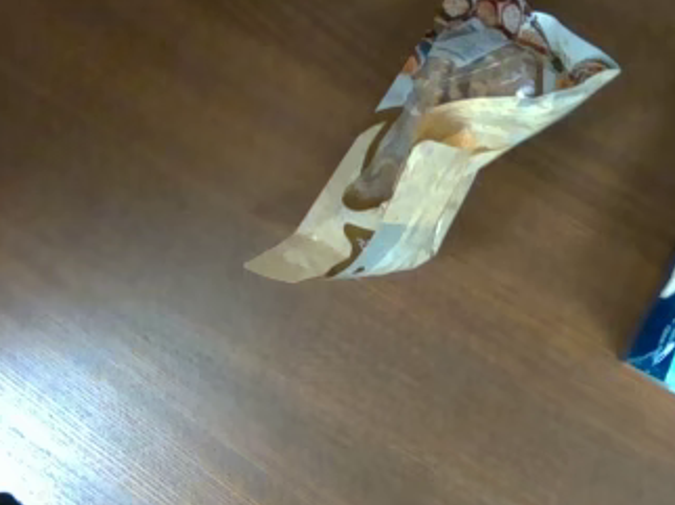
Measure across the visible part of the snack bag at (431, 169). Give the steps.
Physical span ≈ 16.6 cm
Opposite edges: (357, 275), (541, 13)
Apparent span = √((541 − 357)² + (275 − 13)²) = 320 px
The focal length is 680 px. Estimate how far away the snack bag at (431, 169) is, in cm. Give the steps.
Depth = focal length × physical span / apparent span = 680 × 16.6 / 320 = 35.3 cm
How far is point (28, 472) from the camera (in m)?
0.43
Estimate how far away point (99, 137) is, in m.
0.43
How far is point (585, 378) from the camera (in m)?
0.39
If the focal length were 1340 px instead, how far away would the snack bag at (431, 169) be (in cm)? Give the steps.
Depth = focal length × physical span / apparent span = 1340 × 16.6 / 320 = 69.5 cm
